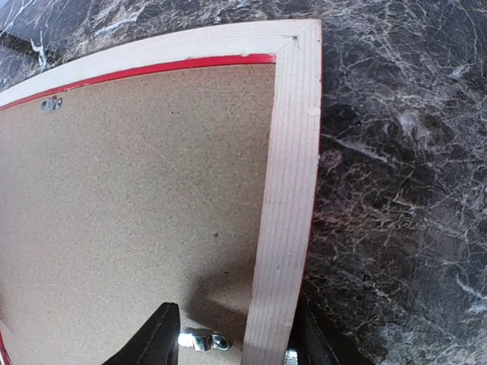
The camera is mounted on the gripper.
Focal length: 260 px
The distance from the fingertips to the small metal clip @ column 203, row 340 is 2.1 centimeters.
